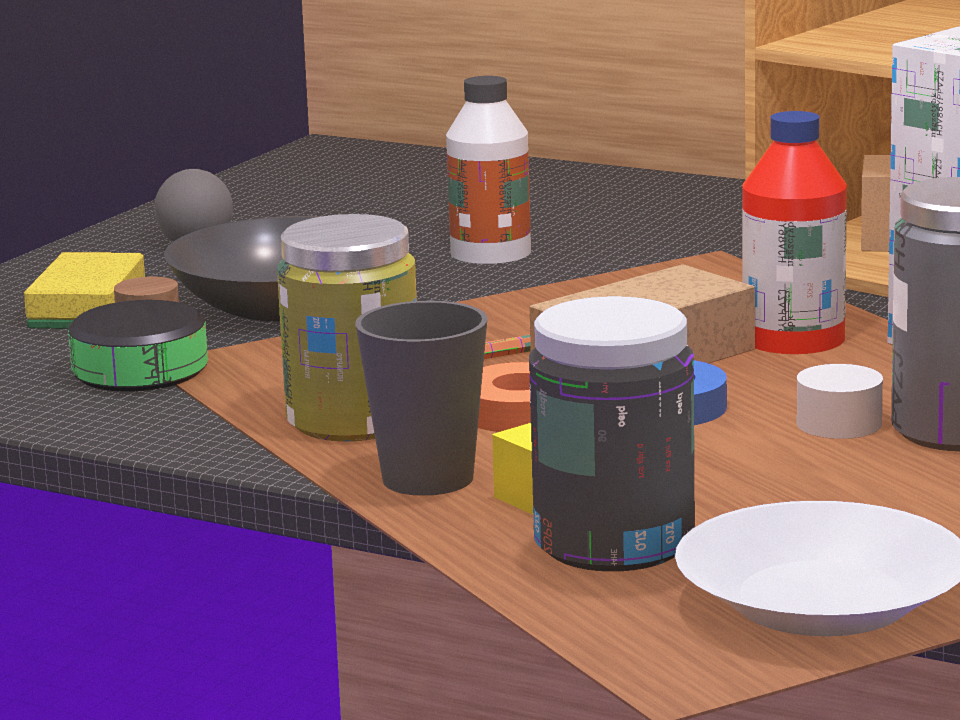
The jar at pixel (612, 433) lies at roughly 1.33 m from the camera.
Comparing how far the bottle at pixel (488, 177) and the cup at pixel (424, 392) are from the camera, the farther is the bottle.
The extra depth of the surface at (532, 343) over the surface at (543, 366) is 0.31 m.
